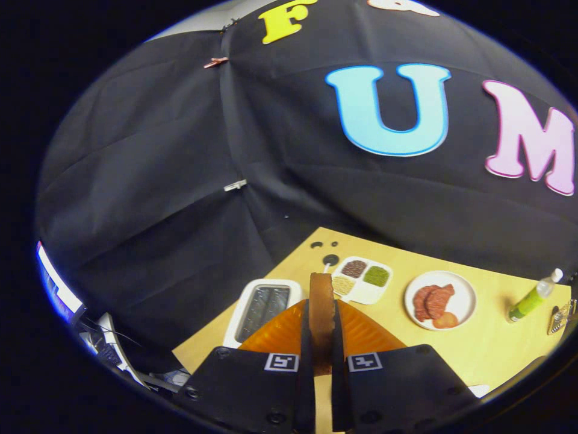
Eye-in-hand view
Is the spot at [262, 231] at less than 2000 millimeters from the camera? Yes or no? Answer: Yes.
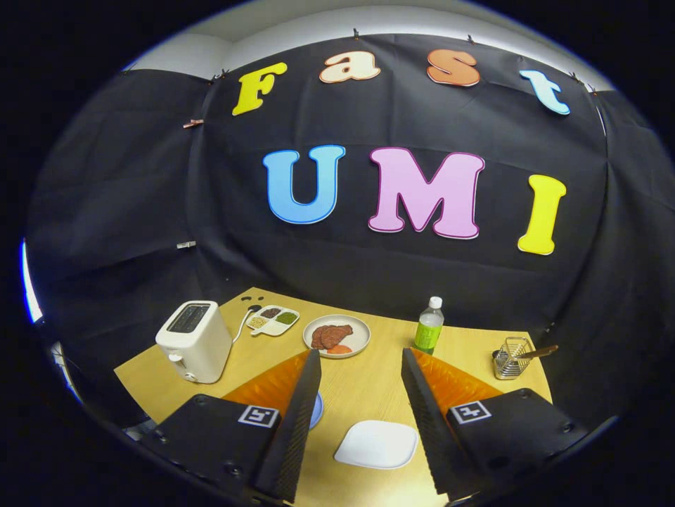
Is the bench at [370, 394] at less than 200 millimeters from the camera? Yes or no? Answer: No.
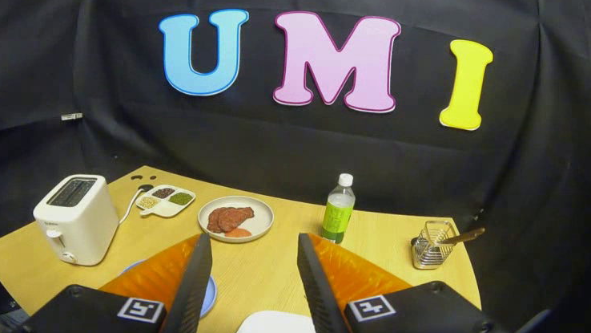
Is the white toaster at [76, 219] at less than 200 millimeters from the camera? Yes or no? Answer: No.
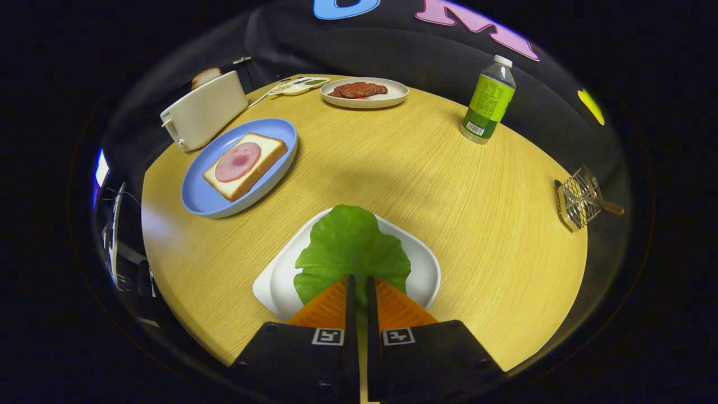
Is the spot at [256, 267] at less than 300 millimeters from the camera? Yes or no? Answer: Yes.
